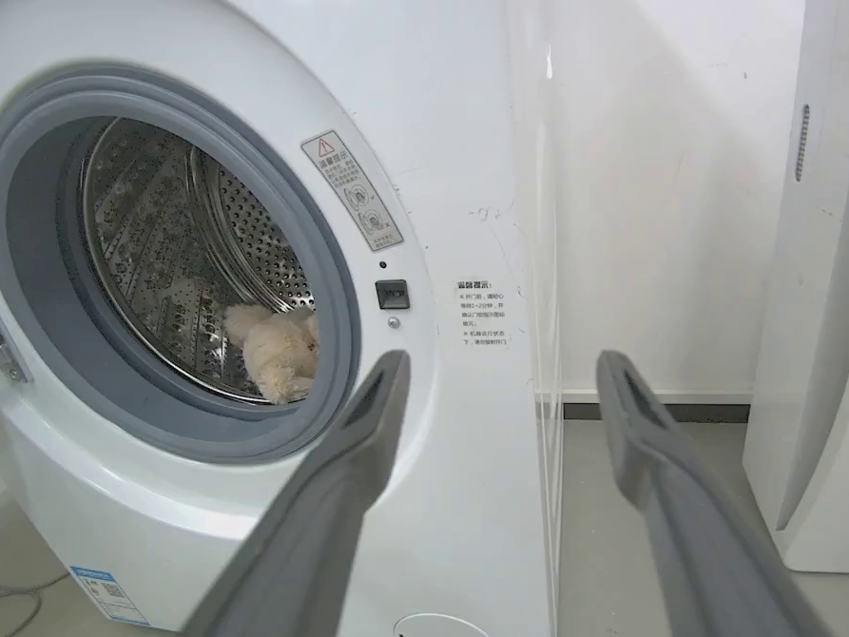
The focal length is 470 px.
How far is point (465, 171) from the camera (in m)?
0.28
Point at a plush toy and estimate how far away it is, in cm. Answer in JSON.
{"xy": [275, 338], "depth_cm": 54.2}
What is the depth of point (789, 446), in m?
0.58
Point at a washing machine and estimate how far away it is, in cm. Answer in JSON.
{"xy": [60, 144], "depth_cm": 36.9}
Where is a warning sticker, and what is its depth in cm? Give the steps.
Pixel: (326, 150)
Opposite edges: (316, 136), (391, 246)
Apparent span = sqrt((391 - 316)^2 + (246 - 136)^2) = 133 px
Real span: about 8.3 cm
Depth = focal length * real span / apparent span = 470 * 8.3 / 133 = 29.3 cm
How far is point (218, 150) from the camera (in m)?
0.30
